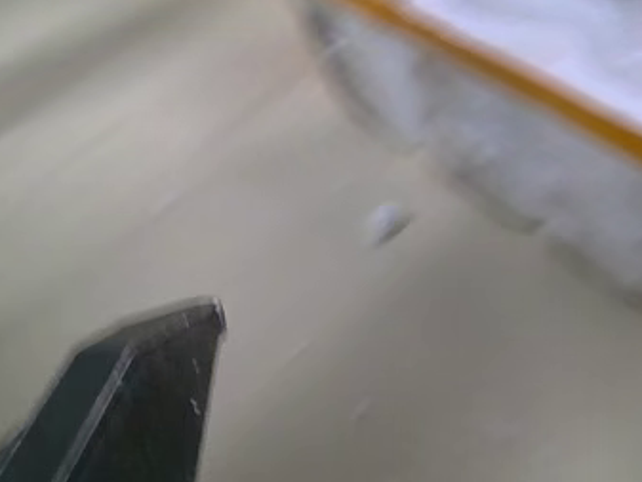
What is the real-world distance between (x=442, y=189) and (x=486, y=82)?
0.09 m

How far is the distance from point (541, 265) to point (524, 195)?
0.110 feet

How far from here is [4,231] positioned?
41.5cm

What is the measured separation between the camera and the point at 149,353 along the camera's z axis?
0.263 feet

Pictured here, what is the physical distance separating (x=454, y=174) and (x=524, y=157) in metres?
0.06

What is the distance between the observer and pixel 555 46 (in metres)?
0.26

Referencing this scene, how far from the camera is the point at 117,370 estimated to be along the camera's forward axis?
7.4 cm

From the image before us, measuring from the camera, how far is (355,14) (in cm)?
31.5

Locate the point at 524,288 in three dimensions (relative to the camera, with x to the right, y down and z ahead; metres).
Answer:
(0.085, 0.020, 0.306)

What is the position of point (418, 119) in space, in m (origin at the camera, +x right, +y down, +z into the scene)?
(0.044, -0.054, 0.332)

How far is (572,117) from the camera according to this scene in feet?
0.78

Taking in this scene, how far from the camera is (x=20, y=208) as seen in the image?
42.6 cm

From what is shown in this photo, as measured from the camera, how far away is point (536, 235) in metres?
0.32

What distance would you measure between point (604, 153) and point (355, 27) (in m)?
0.13

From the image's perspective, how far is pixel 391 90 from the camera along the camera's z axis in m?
0.34

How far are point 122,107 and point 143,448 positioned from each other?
0.42 m

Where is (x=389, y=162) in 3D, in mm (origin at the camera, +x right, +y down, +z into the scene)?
(35, -39, 374)
